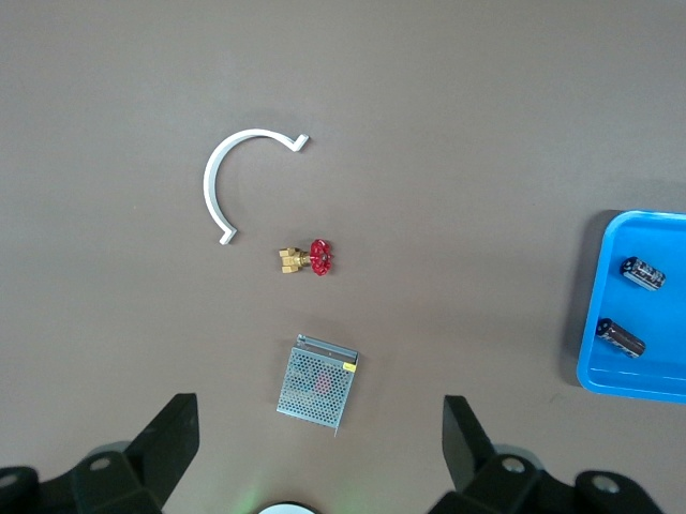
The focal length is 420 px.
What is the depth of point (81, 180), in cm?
64.0
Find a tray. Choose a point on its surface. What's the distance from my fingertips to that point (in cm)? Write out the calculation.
Where the fingertips would meet: pixel (320, 418), depth ≈ 16.4 cm
Tray: pixel (654, 365), depth ≈ 60.5 cm
Forward = object depth - fingertip depth = 60.5 - 16.4 = 44.1 cm
Right of the fingertips ≈ 46.3 cm
Down from the fingertips ≈ 9.1 cm
Straight-line distance = √(forward² + right² + down²) = √(44.1² + 46.3² + 9.1²) = 64.6 cm
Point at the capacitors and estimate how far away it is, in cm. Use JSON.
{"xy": [621, 337], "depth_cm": 58.0}
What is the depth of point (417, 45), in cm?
56.1
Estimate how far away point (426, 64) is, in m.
0.565
